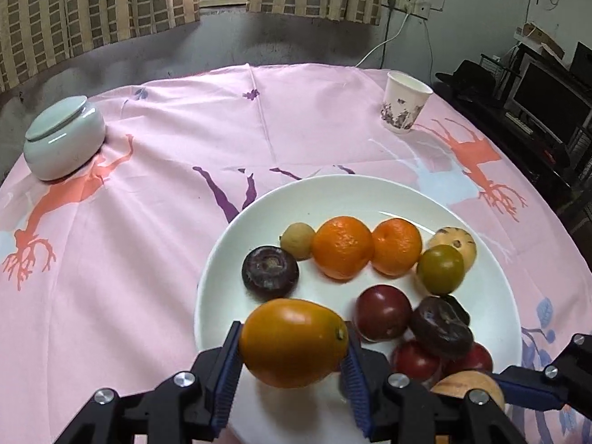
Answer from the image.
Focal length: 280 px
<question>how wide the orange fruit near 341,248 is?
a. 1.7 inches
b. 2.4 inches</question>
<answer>a</answer>
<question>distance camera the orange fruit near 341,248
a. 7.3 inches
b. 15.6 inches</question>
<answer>a</answer>
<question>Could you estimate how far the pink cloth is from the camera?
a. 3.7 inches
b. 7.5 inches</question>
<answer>b</answer>
